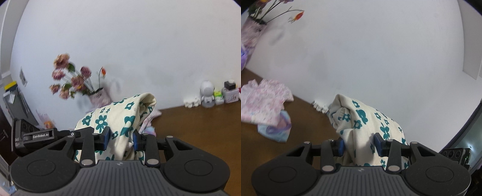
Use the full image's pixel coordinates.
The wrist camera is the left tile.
Work out how far point [172, 54] is from the camera's viewpoint. Use cm. Roughly is fine. Tell me briefly. Answer: Looks like 51 cm.
Give me the direct distance from point [188, 67] to the brown table located at [196, 125]. Use cm. Roughly is fine. Tell me briefly. Answer: Looks like 31 cm.
What distance separates the brown table located at [196, 125] from the camera in cm? Roughly is fine. Tell me briefly. Answer: About 43 cm.
What distance separates point [103, 48] from the camera in cm? Roughly is fine. Answer in a sentence. Answer: I'd estimate 66 cm.
